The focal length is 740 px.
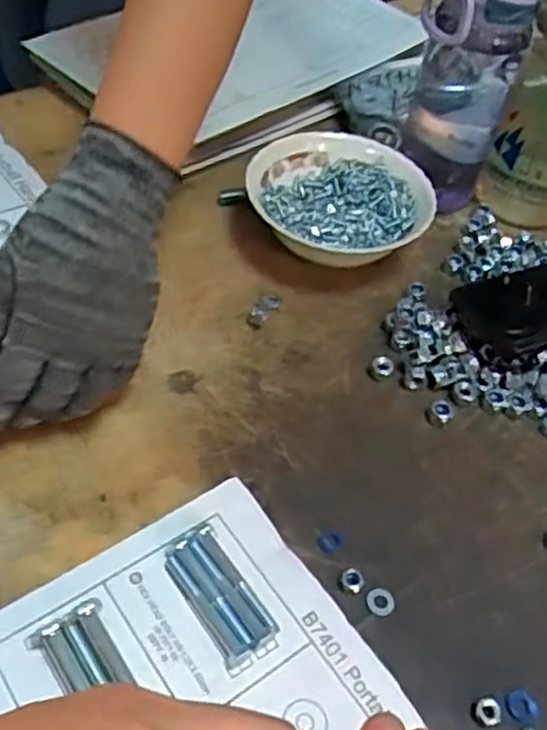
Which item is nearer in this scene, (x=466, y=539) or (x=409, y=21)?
(x=466, y=539)

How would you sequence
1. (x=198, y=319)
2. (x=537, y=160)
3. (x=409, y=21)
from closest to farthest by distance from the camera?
(x=198, y=319), (x=537, y=160), (x=409, y=21)

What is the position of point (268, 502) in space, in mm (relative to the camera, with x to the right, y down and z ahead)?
(-3, 85, 455)

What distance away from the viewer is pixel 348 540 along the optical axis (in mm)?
442

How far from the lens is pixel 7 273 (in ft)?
1.346

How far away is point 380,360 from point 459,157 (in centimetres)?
22.9

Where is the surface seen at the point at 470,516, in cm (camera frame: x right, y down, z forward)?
(12.5, 9.6, 46.3)

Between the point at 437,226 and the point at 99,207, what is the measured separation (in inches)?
13.29

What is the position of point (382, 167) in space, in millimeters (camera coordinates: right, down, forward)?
(92, -166, 623)

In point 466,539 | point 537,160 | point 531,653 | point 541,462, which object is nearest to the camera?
point 531,653

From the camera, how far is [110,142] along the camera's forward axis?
40.9 centimetres

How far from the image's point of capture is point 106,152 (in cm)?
40.9

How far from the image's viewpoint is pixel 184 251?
600 millimetres

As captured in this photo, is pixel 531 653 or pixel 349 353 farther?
pixel 349 353

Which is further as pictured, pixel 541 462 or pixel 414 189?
pixel 414 189

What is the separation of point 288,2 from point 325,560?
0.650m

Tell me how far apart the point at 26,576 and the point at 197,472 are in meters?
0.116

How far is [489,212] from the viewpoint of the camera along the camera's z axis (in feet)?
2.161

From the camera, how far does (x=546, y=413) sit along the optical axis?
515 mm

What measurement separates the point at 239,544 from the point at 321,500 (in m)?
0.063

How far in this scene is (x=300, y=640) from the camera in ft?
1.296

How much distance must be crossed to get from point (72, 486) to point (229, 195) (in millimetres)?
299

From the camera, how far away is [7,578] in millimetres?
408
